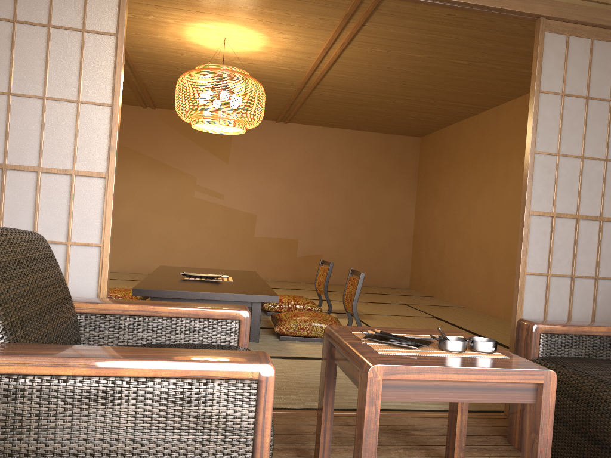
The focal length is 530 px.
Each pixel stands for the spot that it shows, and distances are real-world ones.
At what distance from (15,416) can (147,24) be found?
4.19 metres

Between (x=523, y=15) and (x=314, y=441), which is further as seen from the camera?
(x=523, y=15)

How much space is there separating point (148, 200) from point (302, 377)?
5.67m

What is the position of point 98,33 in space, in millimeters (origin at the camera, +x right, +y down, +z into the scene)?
(-860, -859, 2201)

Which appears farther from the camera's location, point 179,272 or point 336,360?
point 179,272

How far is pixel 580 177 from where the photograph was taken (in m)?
2.62

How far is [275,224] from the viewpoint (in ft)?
27.3

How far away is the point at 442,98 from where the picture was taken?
20.4 feet

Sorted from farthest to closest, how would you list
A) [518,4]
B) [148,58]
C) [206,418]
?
[148,58], [518,4], [206,418]

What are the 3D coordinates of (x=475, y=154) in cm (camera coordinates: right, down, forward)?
(219, -110, 683)

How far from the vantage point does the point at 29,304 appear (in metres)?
1.38

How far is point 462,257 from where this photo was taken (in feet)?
22.9

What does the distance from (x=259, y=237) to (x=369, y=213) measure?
182 cm

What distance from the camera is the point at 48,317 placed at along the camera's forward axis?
148 centimetres

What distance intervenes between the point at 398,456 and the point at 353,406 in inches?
21.8

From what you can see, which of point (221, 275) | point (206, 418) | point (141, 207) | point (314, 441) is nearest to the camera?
point (206, 418)

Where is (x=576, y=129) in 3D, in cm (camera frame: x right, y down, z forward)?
(188, -76, 367)

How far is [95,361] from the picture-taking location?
43.9 inches

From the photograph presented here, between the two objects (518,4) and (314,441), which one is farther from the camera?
(518,4)

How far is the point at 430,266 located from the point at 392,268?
2.78ft

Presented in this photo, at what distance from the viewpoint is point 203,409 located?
1154mm

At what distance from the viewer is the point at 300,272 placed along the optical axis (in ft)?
27.6

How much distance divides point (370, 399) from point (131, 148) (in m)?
7.32
